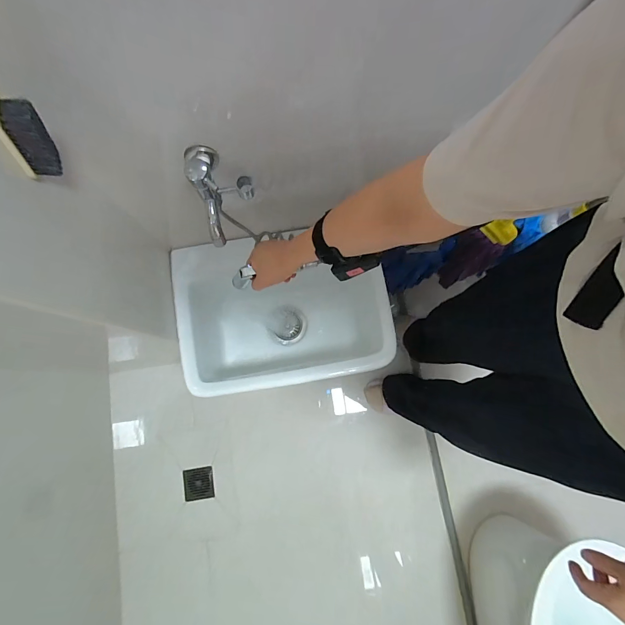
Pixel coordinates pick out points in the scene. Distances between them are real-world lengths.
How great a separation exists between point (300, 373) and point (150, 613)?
1.208m

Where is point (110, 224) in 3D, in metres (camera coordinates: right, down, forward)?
(-0.400, -0.174, 0.649)

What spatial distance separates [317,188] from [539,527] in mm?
1176

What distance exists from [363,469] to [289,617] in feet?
1.917

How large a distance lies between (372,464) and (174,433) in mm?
778

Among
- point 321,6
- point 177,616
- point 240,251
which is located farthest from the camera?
point 177,616

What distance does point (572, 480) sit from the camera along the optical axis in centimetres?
54.2

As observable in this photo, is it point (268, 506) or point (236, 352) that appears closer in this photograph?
point (236, 352)

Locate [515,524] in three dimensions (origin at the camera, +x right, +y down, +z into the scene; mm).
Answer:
(624, 655, 1081)

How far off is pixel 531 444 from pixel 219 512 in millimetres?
1158

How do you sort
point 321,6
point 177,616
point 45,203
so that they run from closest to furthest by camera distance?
1. point 321,6
2. point 45,203
3. point 177,616

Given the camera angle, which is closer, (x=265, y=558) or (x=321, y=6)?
(x=321, y=6)

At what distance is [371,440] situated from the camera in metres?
1.337

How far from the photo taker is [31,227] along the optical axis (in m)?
0.603

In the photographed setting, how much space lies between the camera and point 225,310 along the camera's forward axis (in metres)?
0.937

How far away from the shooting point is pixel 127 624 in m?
1.177

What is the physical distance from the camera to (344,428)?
4.323 ft

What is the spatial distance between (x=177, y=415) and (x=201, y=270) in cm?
60.1

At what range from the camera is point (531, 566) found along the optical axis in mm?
993

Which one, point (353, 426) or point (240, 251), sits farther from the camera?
point (353, 426)

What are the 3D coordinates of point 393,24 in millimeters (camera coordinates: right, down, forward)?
(85, -305, 364)

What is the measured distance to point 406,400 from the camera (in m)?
1.097

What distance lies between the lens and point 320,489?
1344mm
